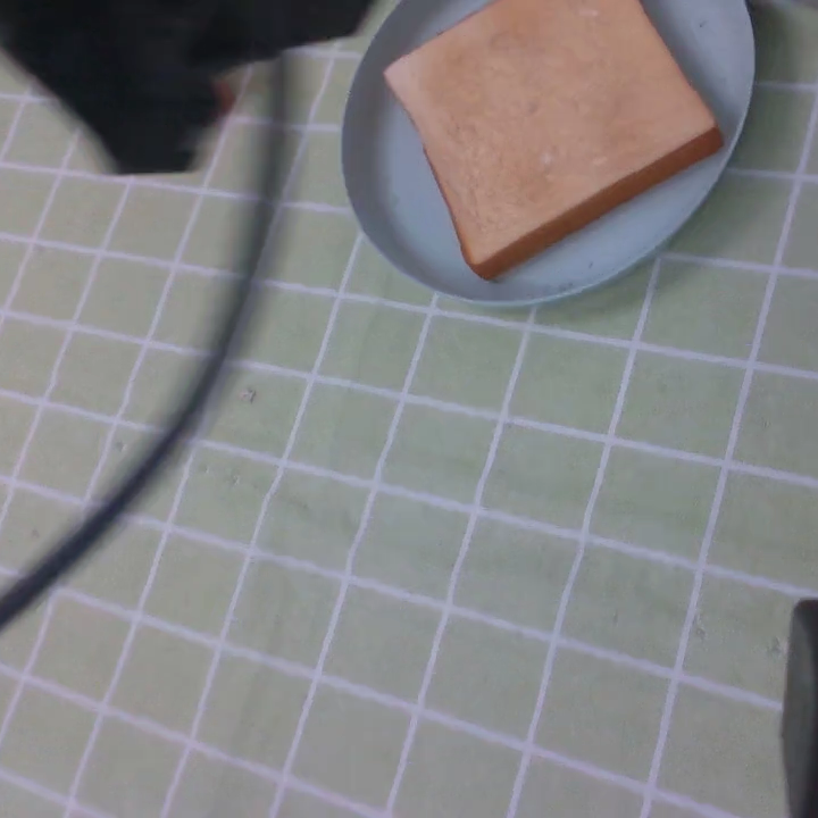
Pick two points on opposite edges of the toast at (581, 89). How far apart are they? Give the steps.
True size ~ 11.1 cm
Endpoints: (434, 173), (663, 43)
Size in pixels = sqrt((663 - 434)**2 + (173 - 43)**2) = 263 px
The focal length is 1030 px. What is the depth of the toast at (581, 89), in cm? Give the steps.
Distance = focal length * true size / size in pixels = 1030 * 11.1 / 263 = 43.5 cm
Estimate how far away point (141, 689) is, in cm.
45.7
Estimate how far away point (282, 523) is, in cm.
45.5
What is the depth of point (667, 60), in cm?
42.4
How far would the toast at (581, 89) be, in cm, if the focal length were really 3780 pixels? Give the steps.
Distance = focal length * true size / size in pixels = 3780 * 11.1 / 263 = 159.5 cm
